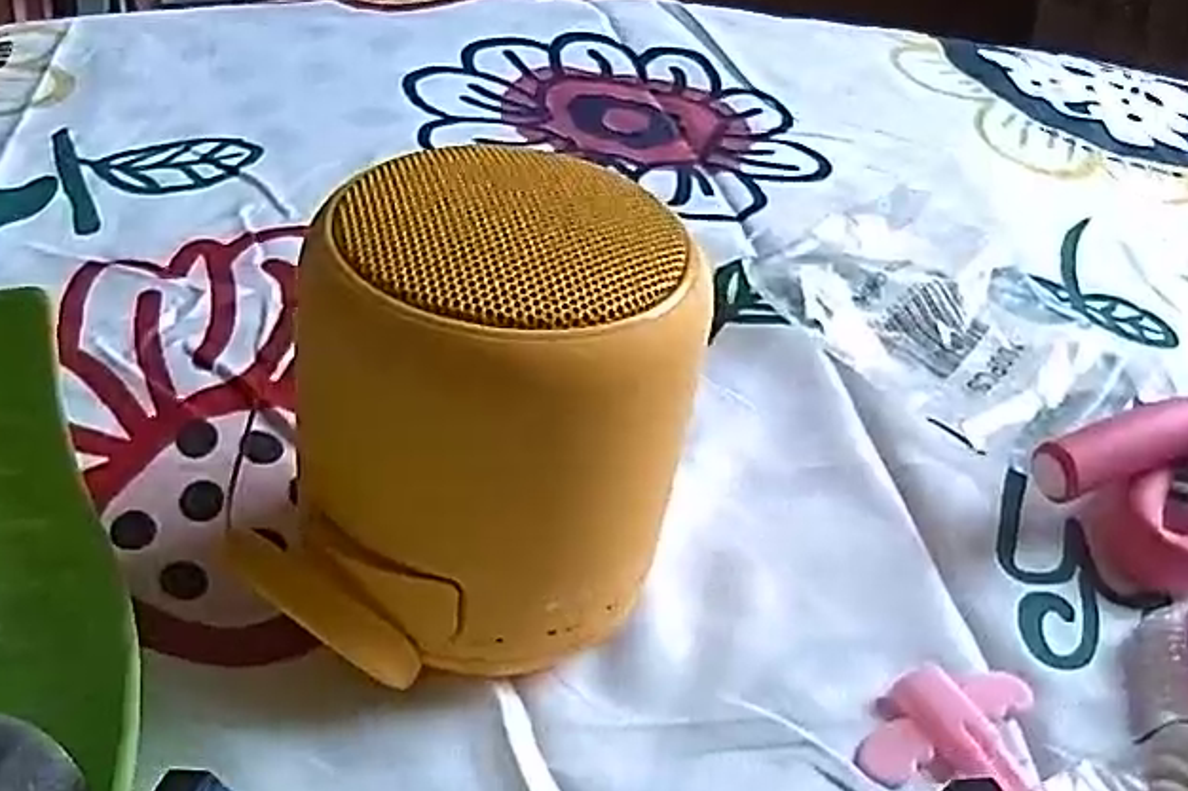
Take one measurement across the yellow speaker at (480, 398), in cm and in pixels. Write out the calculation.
Physical size ~ 10.0 cm
Edges: (407, 688), (543, 151)
Apparent size = sqrt((543 - 407)**2 + (688 - 151)**2) = 554 px
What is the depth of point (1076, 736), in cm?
22.0
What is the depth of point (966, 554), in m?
0.259
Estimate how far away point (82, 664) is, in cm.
18.0
